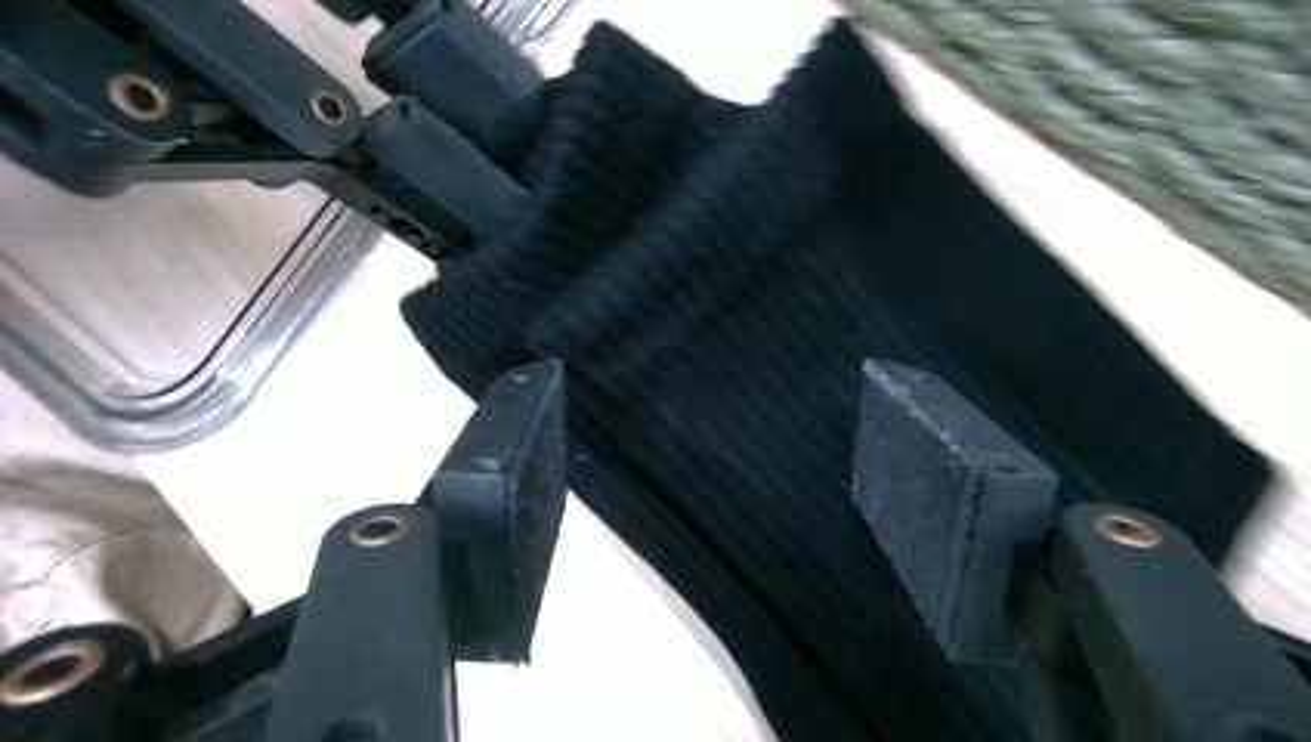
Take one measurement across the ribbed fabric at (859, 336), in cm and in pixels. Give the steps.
Actual span ≈ 9.5 cm
Edge pixels: (638, 549), (995, 207)
Apparent span = sqrt((995 - 638)^2 + (549 - 207)^2) = 494 px
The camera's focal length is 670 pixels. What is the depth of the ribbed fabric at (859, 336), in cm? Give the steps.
Distance from the camera = focal length * actual span / apparent span = 670 * 9.5 / 494 = 12.9 cm
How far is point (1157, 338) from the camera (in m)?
0.123
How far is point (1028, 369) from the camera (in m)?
0.115
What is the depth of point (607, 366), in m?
0.121
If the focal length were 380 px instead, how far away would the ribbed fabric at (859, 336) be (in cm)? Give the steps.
Distance from the camera = focal length * actual span / apparent span = 380 * 9.5 / 494 = 7.3 cm
